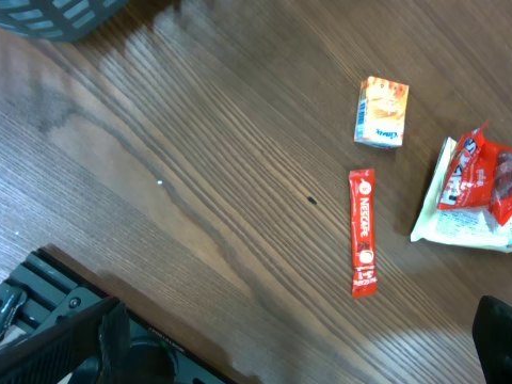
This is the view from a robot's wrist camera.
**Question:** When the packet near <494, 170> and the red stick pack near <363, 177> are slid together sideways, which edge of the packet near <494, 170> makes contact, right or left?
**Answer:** left

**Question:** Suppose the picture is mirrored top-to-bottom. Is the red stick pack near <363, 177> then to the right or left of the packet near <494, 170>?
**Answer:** left

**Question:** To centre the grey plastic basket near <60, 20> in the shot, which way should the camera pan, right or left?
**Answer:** left

